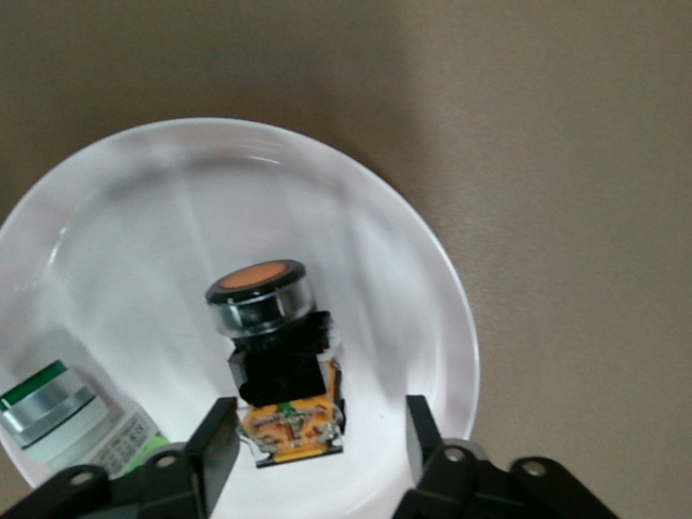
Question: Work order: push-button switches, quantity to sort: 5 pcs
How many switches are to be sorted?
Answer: 5 pcs

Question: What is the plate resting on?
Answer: A plain brownish-tan surface

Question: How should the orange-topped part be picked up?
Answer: Grip it gently by the sides of its body, without pressing on the cap.

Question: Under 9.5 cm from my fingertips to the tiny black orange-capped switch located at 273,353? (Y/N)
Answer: Y

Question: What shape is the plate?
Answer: Round

